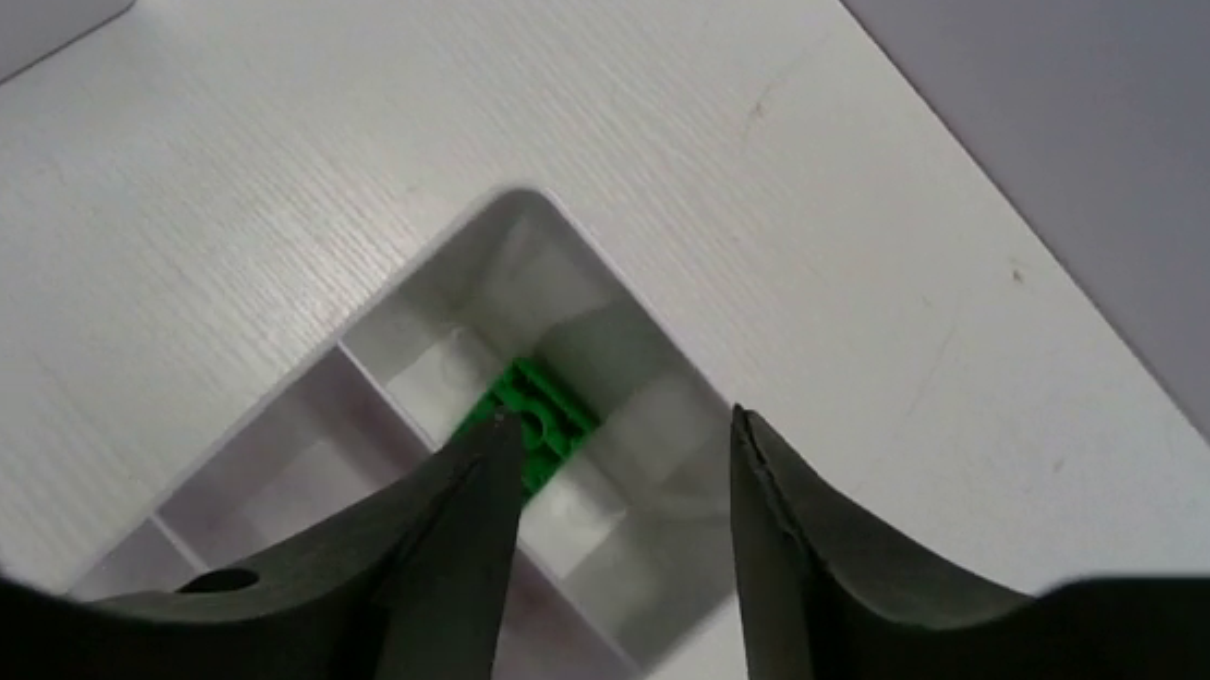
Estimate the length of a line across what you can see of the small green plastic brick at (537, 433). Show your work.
Real size ≈ 3.3 cm
Edge pixels: (491, 389), (566, 462)
Apparent size = √((566 - 491)² + (462 - 389)²) = 105 px
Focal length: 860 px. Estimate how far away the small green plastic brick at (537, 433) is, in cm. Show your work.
Depth = focal length × real size / apparent size = 860 × 3.3 / 105 = 27.0 cm
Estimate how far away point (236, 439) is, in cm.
17.9
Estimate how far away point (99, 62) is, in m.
0.273
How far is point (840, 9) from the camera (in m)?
0.363
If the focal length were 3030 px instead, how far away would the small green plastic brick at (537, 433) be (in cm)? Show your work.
Depth = focal length × real size / apparent size = 3030 × 3.3 / 105 = 95.2 cm
